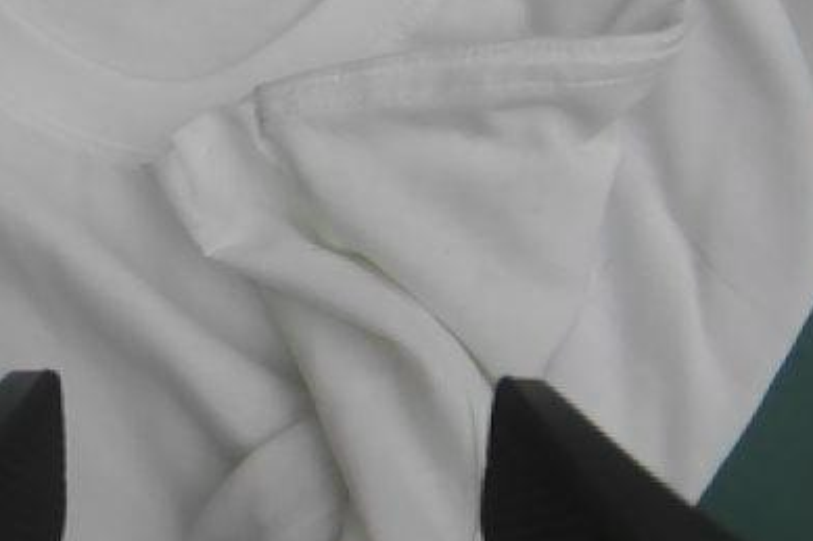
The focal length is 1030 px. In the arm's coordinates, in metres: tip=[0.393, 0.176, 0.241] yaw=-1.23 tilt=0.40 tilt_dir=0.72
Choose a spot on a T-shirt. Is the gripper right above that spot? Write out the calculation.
T-shirt: pixel (13, 205)
Spot straight below the gripper: (348, 315)
Offset right in the image ~ -0.094 m
Offset up in the image ~ 0.024 m
Image right, in the arm's axes = (cos(yaw), sin(yaw)) = (cos(-1.23), sin(-1.23)) = (0.334, -0.942)
Image up, in the arm's axes = (-sin(yaw), cos(yaw)) = (0.942, 0.334)
Move = offset right * image right + offset up * image up = -0.094 * (0.334, -0.942) + 0.024 * (0.942, 0.334) = (-0.009, 0.097) m
New position = tip + move = (0.393, 0.176) + (-0.009, 0.097) = (0.384, 0.273) m
Length of the move = sqrt((-0.009)**2 + 0.097**2) = 0.097 m
Lined up (within 0.02 m)? 0.097 >= 0.02, so no
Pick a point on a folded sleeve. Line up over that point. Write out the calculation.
Folded sleeve: pixel (433, 163)
Spot straight below the gripper: (348, 315)
Offset right in the image ~ 0.019 m
Offset up in the image ~ 0.037 m
Image right, in the arm's axes = (cos(yaw), sin(yaw)) = (cos(-1.23), sin(-1.23)) = (0.334, -0.942)
Image up, in the arm's axes = (-sin(yaw), cos(yaw)) = (0.942, 0.334)
Move = offset right * image right + offset up * image up = 0.019 * (0.334, -0.942) + 0.037 * (0.942, 0.334) = (0.041, -0.006) m
New position = tip + move = (0.393, 0.176) + (0.041, -0.006) = (0.434, 0.170) m
Length of the move = sqrt(0.041**2 + (-0.006)**2) = 0.041 m
Lined up before moving (within 0.02 m)? 0.041 >= 0.02, so no
